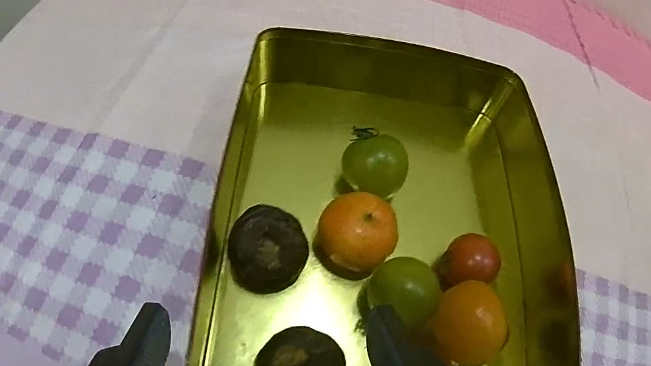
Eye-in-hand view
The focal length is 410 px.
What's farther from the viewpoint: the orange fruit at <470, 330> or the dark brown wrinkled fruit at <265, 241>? dark brown wrinkled fruit
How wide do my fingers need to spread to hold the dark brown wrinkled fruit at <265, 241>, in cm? 3.8
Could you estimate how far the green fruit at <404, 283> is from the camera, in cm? 17.2
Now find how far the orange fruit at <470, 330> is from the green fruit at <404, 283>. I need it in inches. 1.5
